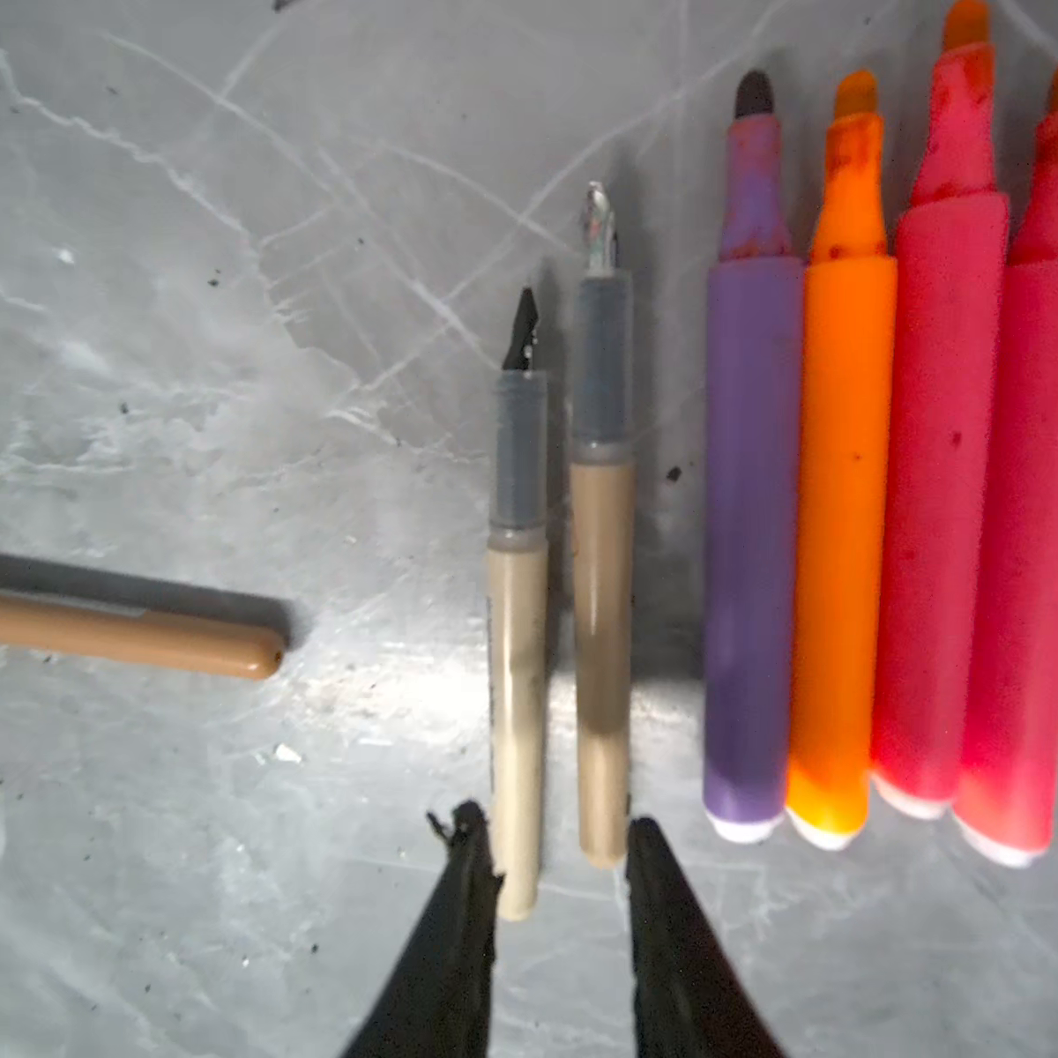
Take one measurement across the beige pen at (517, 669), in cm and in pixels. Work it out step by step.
Actual span ≈ 12.1 cm
Edge pixels: (517, 315), (517, 920)
Span in pixels = 920 - 315 = 605 px
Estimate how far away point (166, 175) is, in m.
0.11
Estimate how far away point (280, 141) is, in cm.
10.9
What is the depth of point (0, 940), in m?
0.16
